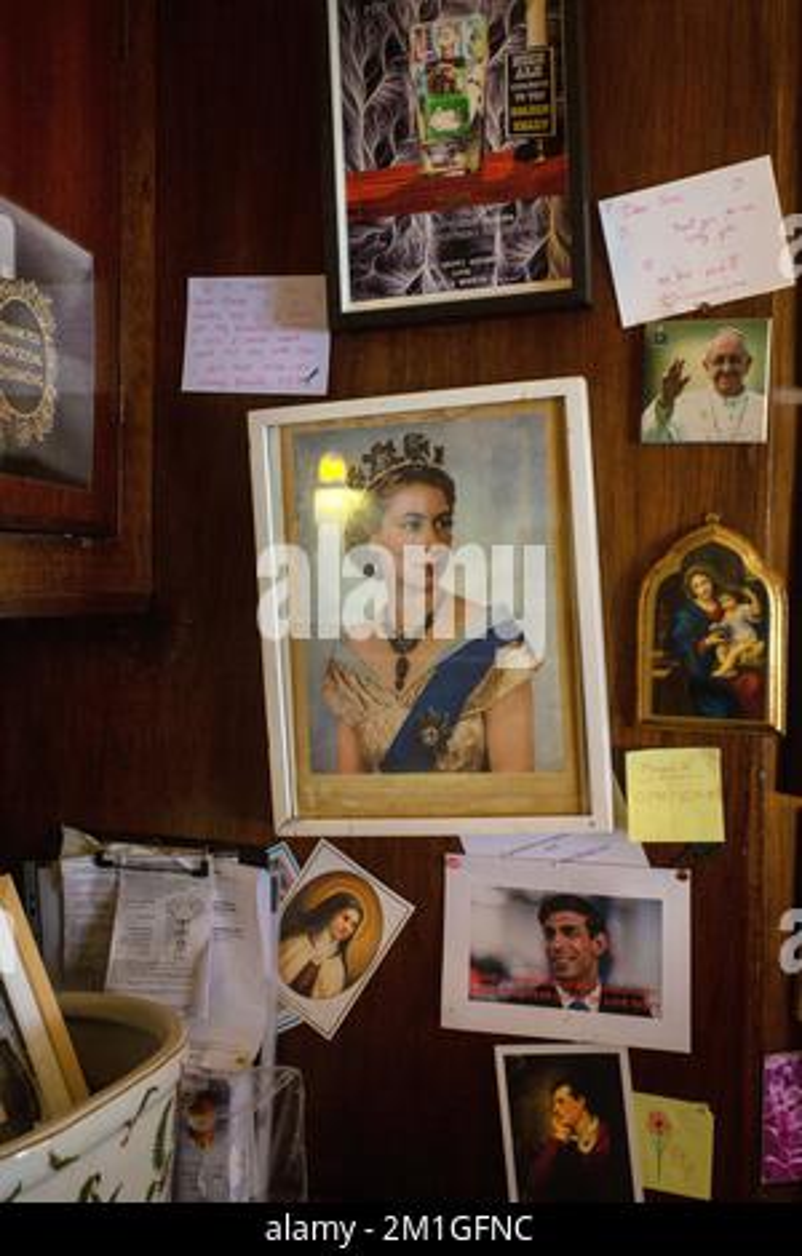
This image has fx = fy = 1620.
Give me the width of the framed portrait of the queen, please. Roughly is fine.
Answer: roughly 27 cm
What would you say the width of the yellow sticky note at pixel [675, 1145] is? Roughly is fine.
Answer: roughly 9 cm
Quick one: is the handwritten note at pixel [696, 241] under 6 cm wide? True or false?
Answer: false
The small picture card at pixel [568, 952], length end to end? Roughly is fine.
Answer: roughly 20 cm
